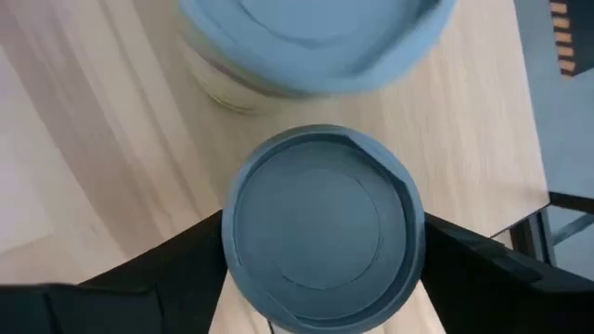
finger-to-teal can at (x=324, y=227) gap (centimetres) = 1.5
